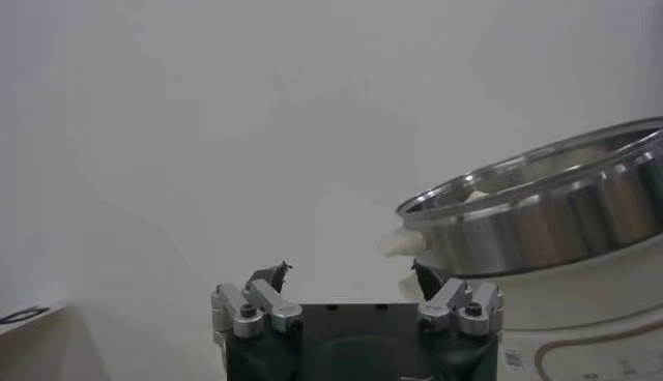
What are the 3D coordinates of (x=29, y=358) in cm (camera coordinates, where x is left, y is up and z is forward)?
(55.6, -30.5, 62.0)

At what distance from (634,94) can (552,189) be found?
0.751 m

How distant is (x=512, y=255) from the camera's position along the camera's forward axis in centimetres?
28.3

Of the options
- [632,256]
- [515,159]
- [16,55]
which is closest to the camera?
[632,256]

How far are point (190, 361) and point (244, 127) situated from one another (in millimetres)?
466

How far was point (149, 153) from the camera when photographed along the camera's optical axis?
2.074ft

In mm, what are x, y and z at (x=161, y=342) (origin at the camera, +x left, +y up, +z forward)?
(331, -288, 649)

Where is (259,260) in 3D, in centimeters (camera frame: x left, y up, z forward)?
(14.5, -13.4, 67.0)

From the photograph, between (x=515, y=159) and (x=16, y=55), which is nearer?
(x=515, y=159)

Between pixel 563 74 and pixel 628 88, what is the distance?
16.2 cm

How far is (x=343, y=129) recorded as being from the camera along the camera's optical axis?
27.03 inches

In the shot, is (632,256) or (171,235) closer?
(632,256)

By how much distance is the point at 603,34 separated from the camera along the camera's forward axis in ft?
2.498

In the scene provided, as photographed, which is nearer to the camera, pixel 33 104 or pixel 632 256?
pixel 632 256

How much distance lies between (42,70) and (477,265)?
763 mm

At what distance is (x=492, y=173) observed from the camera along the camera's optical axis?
506 millimetres

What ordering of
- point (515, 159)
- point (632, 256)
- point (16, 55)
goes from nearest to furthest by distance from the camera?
point (632, 256) → point (515, 159) → point (16, 55)

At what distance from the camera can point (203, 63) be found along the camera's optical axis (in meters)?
0.638

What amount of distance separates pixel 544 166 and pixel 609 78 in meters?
0.490

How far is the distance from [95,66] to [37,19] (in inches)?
4.63

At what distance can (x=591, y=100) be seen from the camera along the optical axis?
2.480 ft

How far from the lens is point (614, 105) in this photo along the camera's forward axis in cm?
76.1

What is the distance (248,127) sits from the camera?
0.656 meters
